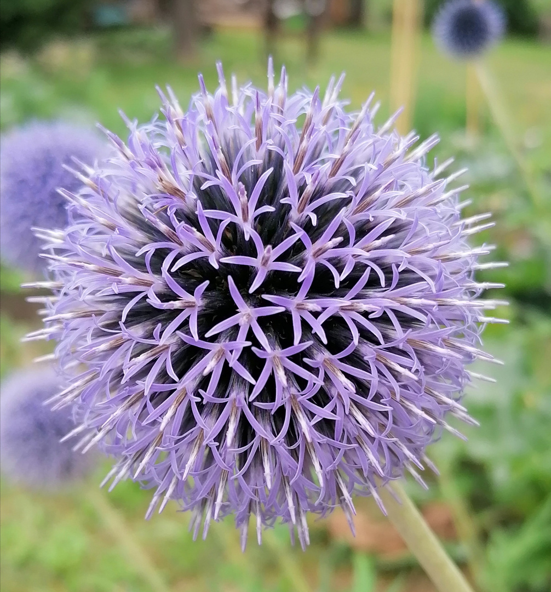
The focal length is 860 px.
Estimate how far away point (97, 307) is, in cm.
29.8
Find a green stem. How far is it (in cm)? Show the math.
Location: (506, 127)
Edges: (477, 63), (539, 205)
Span in pixels = √((539 - 477)² + (205 - 63)²) = 155 px
True span ≈ 9.0 cm
Distance from the camera = focal length · true span / span in pixels = 860 · 9.0 / 155 = 49.9 cm
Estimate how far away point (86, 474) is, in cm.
35.9
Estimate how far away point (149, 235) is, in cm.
30.3
